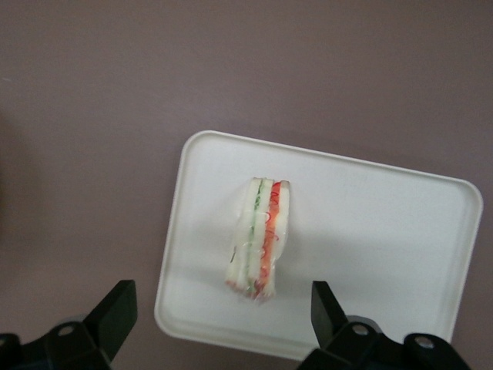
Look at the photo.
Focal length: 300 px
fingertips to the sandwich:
6.1 inches.
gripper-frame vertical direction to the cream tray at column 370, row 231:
Down.
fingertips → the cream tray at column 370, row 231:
10.9 inches.
